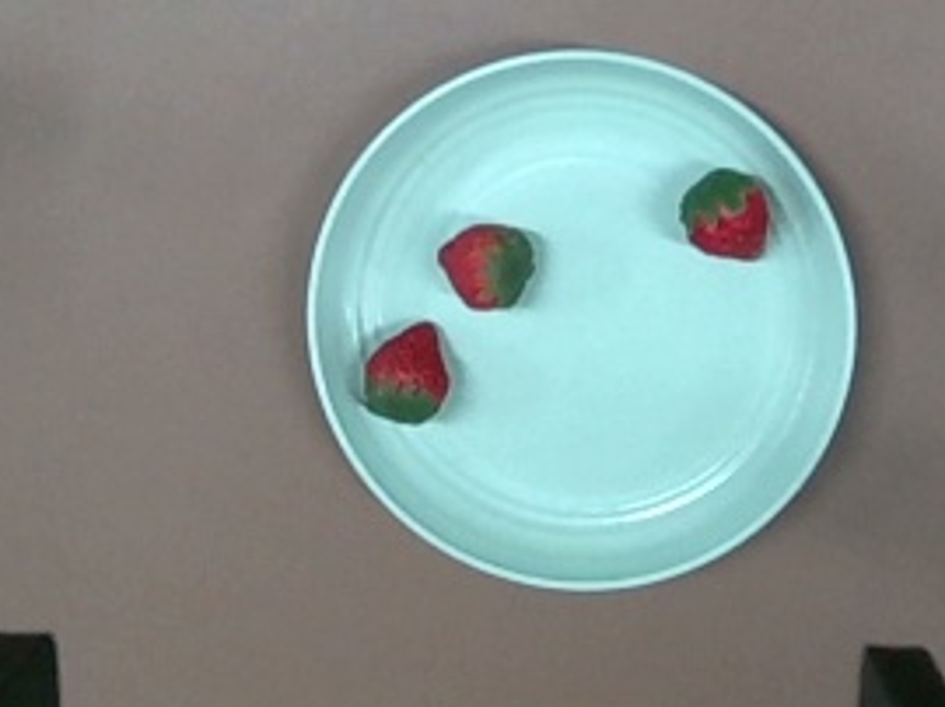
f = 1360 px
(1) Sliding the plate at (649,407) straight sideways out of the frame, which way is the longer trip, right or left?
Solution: Left.
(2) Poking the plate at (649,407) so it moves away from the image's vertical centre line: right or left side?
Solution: Left.
